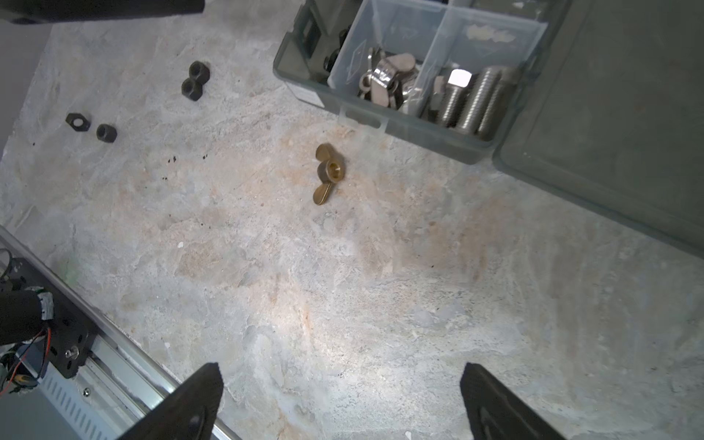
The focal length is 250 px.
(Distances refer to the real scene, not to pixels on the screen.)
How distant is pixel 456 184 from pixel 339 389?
209mm

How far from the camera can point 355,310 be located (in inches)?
9.35

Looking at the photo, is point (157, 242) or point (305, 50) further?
point (157, 242)

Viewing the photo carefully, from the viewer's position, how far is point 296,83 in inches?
8.73

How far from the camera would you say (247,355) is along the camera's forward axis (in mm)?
266

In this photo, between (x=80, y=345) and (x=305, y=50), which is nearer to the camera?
(x=305, y=50)

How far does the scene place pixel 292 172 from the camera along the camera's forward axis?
26.9 centimetres

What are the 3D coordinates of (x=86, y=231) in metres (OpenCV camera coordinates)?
(-0.365, -0.005, 0.354)

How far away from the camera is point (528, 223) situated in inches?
8.02

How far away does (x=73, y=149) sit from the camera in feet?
1.237

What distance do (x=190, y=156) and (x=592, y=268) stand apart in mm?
418

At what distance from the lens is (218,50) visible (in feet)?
1.023

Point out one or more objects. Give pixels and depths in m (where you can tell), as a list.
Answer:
- table (343, 323): 0.240 m
- organizer box (426, 133)

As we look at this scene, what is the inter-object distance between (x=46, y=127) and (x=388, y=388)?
62.3 centimetres

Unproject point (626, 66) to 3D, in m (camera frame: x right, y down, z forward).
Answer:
(0.222, -0.123, 0.193)

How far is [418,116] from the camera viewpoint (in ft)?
0.732

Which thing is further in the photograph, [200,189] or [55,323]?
[55,323]

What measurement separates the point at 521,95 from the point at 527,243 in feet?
0.348
